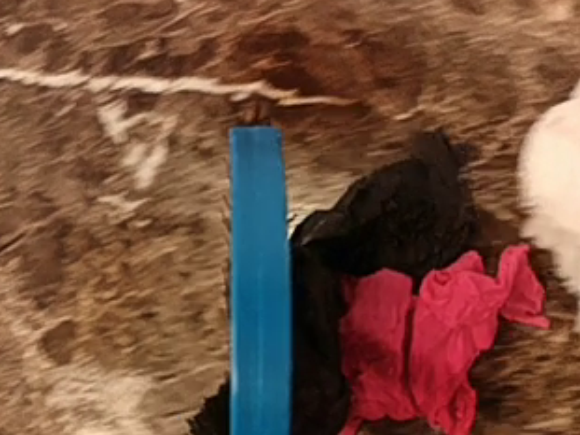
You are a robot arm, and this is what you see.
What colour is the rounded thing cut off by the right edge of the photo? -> It is white or off-white.
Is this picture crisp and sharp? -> No, it looks soft and somewhat blurry, especially across the brown surface.
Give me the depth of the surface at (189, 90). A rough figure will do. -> Close to 0.22 m.
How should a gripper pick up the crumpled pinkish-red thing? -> Gently pinch a raised fold.
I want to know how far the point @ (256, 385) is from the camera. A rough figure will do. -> It's roughly 0.08 m from the lens.
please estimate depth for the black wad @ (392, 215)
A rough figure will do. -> About 0.16 m from the camera.
